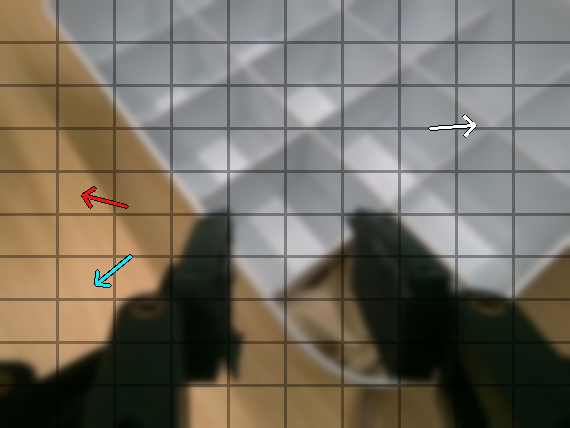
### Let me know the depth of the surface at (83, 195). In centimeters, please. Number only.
26.3

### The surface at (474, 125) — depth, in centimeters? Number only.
23.1

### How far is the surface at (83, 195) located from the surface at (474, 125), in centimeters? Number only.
25.7

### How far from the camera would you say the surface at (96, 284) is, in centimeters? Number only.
23.7

